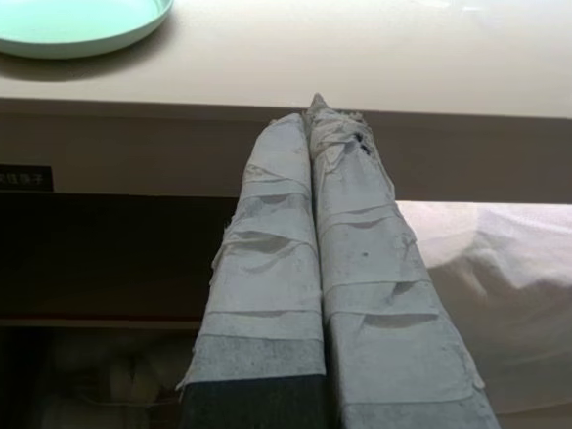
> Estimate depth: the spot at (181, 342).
41.3 inches.
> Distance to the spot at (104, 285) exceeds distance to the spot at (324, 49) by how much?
11.8 inches.
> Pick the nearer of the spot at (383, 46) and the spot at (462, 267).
The spot at (383, 46).
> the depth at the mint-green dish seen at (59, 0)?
22.7 inches.
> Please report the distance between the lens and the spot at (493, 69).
22.5 inches.
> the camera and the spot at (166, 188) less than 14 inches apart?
No.
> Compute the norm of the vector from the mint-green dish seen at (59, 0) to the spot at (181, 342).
24.7 inches.
